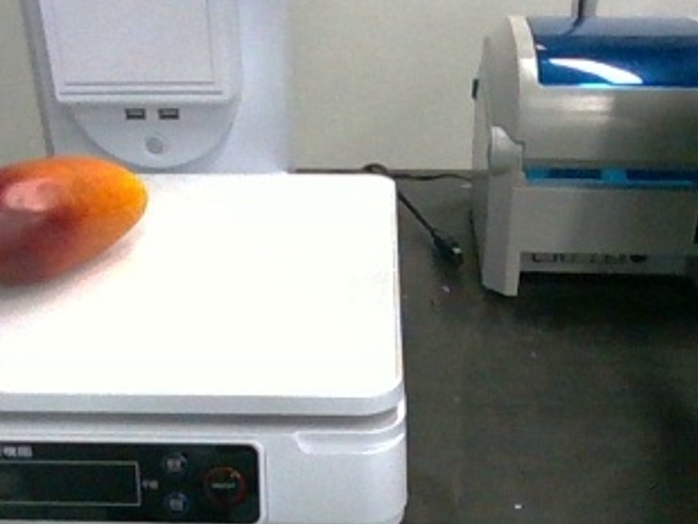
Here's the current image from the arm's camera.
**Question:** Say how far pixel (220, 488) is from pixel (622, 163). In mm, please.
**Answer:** 363 millimetres.

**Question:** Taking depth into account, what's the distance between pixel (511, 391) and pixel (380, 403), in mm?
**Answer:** 187 millimetres.

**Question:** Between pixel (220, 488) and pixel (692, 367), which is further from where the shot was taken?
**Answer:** Pixel (692, 367).

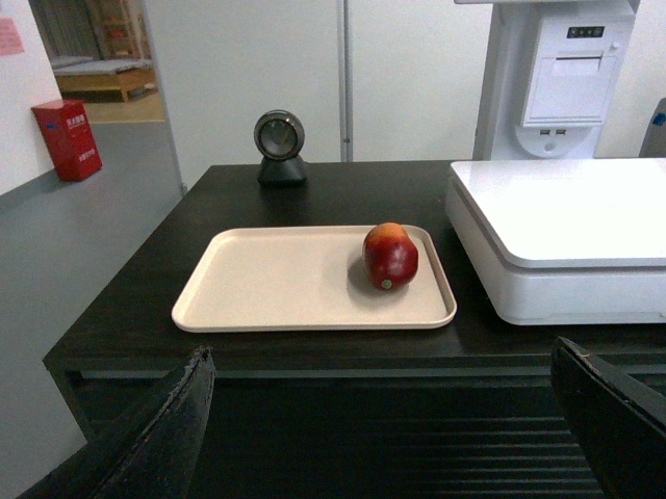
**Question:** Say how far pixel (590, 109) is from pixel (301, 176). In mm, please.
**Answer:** 474 millimetres.

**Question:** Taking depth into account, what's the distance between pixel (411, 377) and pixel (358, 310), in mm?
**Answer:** 89 millimetres.

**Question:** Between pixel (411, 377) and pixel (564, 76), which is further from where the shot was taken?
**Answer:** Pixel (564, 76).

